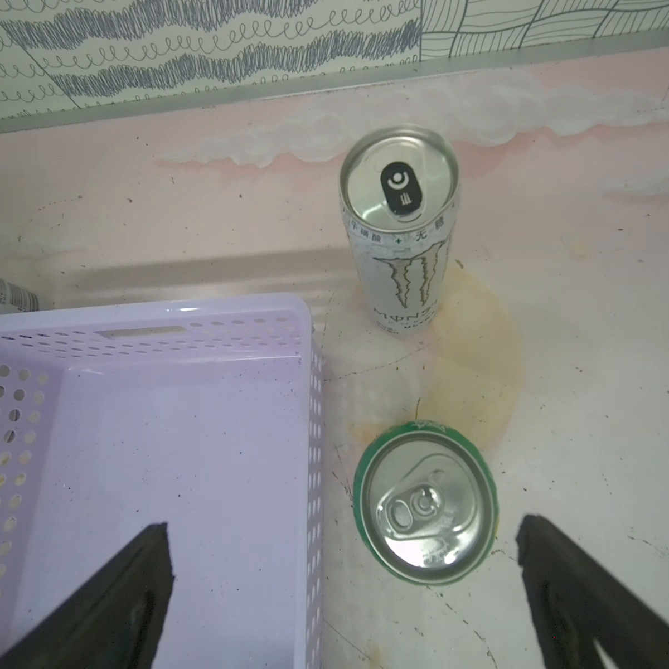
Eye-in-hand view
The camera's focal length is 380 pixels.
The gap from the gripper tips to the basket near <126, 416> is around 28 cm.
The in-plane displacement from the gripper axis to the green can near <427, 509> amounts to 3 cm right and 5 cm down.
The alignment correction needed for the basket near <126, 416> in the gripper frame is 18 cm left and 11 cm down.
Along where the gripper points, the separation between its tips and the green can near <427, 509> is 5 cm.
